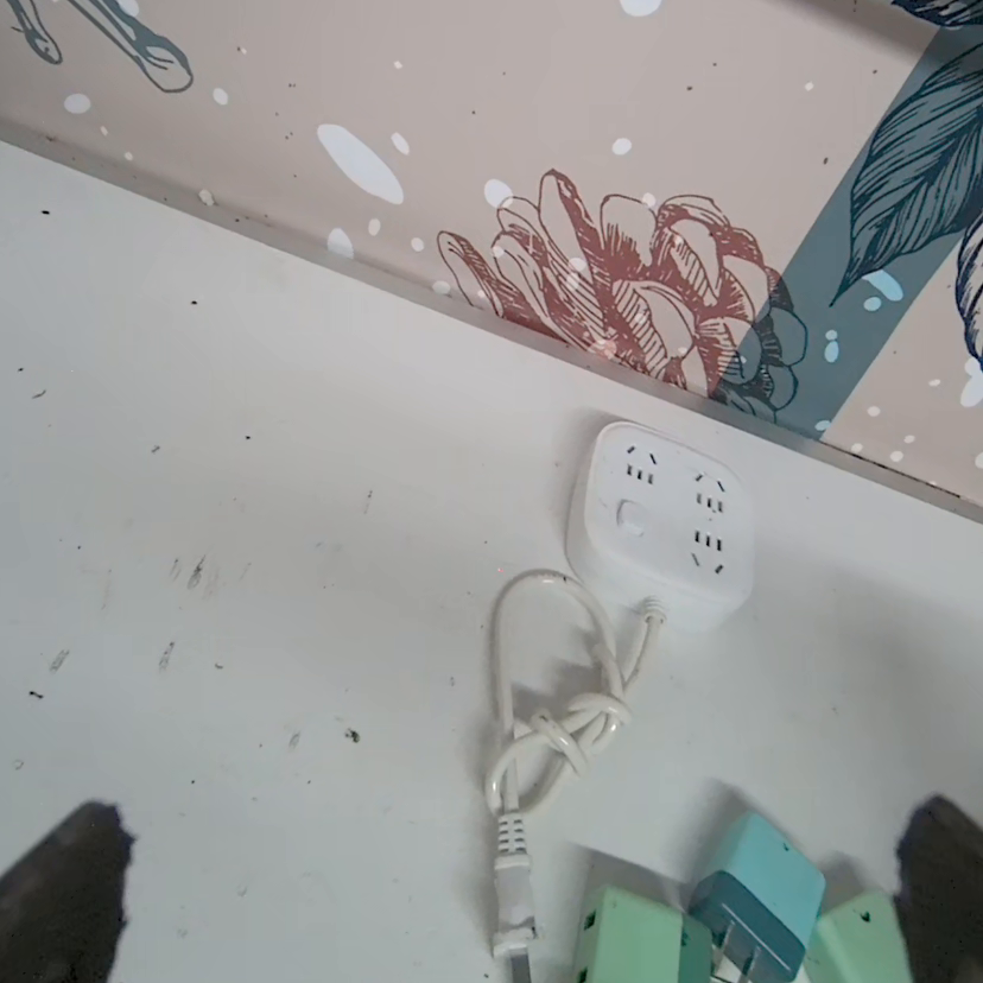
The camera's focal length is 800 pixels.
> The white square socket at [659, 509]: how wide?
0.103 meters
> farther from camera: the green plug at [644, 950] or the white square socket at [659, 509]?
the white square socket
> what depth is the teal rounded plastic plug at [857, 965] at
0.317 meters
